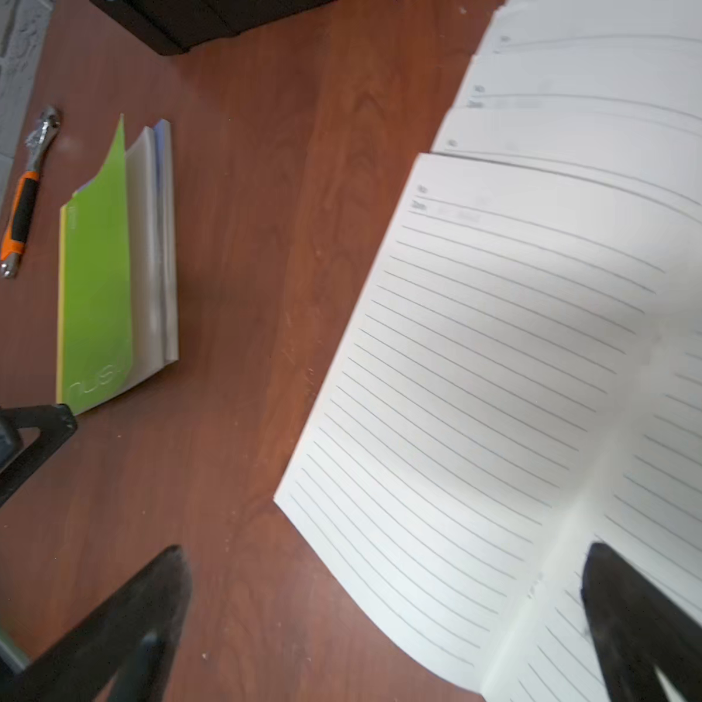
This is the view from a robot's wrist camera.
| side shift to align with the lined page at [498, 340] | 4.8 cm right |
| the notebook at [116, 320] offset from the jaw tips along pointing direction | 22.8 cm |
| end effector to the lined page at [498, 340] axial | 9.8 cm |
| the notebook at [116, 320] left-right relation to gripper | left |
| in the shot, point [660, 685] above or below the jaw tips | below |
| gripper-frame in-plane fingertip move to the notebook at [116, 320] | 22.2 cm left; 3.8 cm down |
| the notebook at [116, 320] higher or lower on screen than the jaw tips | higher |
